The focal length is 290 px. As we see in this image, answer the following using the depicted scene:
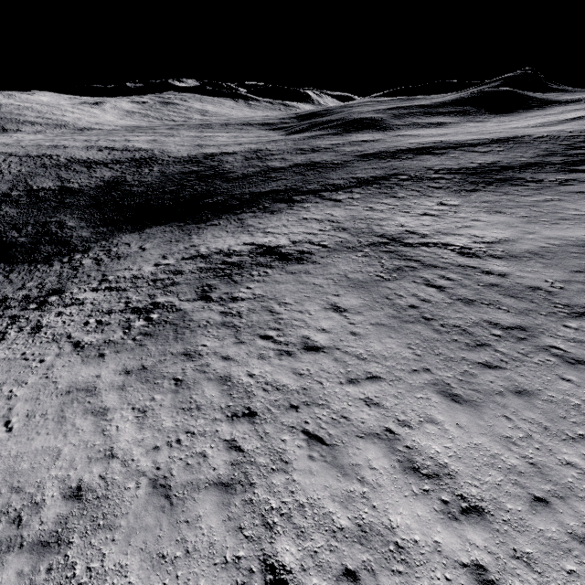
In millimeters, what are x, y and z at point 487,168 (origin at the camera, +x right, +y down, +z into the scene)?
(21684, -13762, 32500)

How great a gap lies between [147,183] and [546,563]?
65404 mm

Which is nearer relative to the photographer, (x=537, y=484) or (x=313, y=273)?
(x=537, y=484)

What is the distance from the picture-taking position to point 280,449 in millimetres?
7863

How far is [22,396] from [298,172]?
145ft

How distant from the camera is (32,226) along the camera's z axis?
4484 cm

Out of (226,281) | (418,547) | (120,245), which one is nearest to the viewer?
(418,547)

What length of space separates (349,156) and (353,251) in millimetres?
38775

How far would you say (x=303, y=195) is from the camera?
36531 millimetres

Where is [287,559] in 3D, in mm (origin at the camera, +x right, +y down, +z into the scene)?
(-98, 5188, 5676)

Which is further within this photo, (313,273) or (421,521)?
(313,273)

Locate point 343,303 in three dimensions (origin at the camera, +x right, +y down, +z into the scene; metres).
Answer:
(2.47, 0.51, 14.27)

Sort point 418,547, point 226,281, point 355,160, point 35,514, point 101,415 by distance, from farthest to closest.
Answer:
point 355,160
point 226,281
point 101,415
point 35,514
point 418,547

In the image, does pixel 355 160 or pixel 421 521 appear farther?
pixel 355 160

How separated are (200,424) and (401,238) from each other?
17.3 metres

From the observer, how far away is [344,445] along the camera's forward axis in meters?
7.66

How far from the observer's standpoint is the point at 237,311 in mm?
15422

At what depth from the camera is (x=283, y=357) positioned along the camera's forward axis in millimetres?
11320

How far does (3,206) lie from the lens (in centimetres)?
5150

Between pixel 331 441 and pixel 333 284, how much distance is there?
9479 mm

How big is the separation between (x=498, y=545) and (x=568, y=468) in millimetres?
2558

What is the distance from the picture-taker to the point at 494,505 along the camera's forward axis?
6.00 m

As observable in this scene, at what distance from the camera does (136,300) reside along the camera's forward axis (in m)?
19.7
